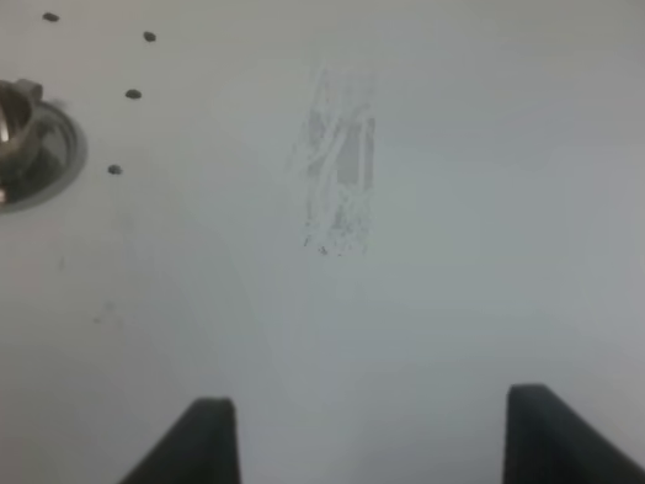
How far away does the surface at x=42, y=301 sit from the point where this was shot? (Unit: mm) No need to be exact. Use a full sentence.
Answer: The surface at x=42, y=301 is at a depth of 269 millimeters.
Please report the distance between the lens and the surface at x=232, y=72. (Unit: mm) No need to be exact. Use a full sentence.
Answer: The distance between the lens and the surface at x=232, y=72 is 349 millimeters.
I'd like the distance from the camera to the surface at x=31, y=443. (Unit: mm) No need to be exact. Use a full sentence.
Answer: From the look of it, the surface at x=31, y=443 is 237 millimeters from the camera.
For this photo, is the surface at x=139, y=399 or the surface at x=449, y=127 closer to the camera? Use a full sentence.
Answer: Of the surface at x=139, y=399 and the surface at x=449, y=127, the lower depth value goes to the surface at x=139, y=399.
